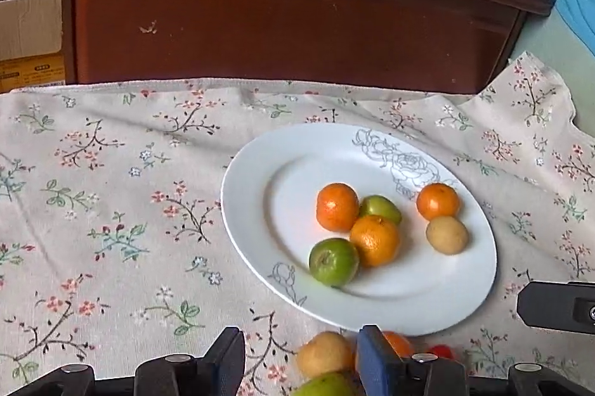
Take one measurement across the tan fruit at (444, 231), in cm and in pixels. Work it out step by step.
True size ≈ 3.2 cm
Endpoints: (432, 219), (463, 250)
Apparent size = √((463 - 432)² + (250 - 219)²) = 44 px
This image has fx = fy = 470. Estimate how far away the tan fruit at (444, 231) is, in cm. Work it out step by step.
Depth = focal length · true size / apparent size = 470 · 3.2 / 44 = 34.2 cm
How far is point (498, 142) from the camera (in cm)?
47.7
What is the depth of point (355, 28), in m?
0.405
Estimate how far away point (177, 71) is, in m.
0.390
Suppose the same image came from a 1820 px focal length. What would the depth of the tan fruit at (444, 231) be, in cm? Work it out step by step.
Depth = focal length · true size / apparent size = 1820 · 3.2 / 44 = 132.4 cm
